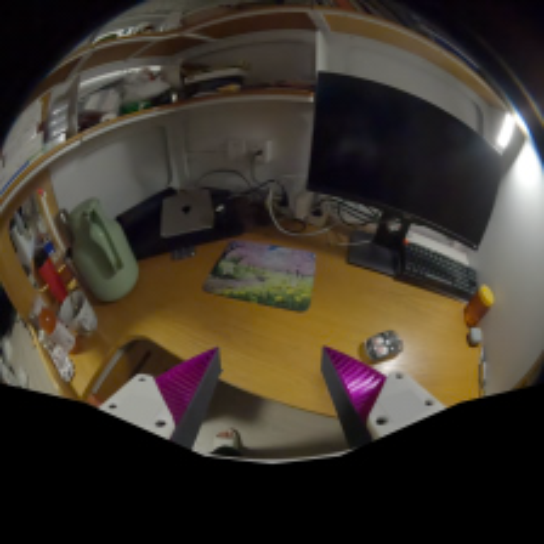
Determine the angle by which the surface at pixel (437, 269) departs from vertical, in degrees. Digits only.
76
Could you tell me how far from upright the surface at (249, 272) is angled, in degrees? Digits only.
90
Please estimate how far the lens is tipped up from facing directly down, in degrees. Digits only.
45
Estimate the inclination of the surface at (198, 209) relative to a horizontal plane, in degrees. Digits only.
6
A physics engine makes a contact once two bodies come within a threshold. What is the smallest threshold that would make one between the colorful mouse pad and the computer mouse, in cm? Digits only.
15
